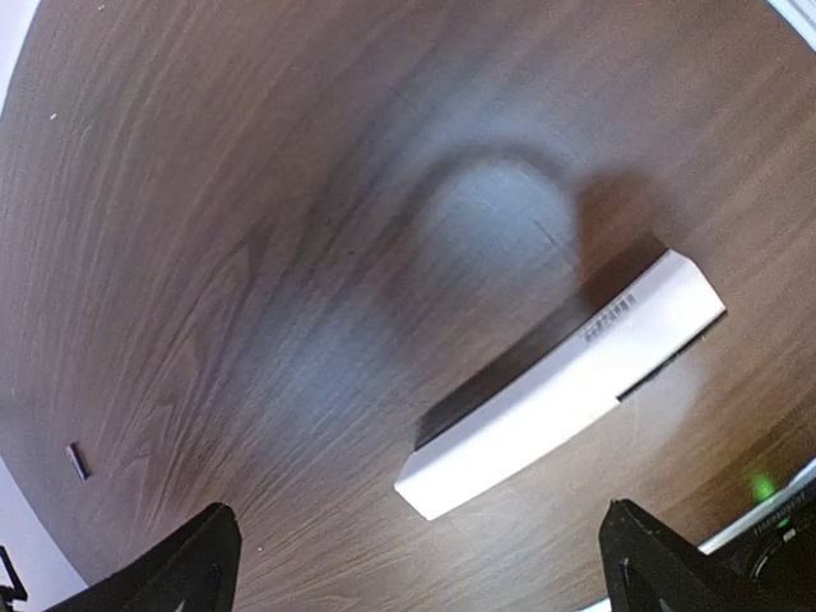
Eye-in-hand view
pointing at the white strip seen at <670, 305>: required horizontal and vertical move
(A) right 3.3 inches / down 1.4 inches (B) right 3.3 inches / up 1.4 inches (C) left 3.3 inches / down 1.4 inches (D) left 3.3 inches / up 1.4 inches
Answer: (B) right 3.3 inches / up 1.4 inches
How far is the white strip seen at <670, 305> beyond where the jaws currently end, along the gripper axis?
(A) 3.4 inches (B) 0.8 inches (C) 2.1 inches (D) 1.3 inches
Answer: (C) 2.1 inches
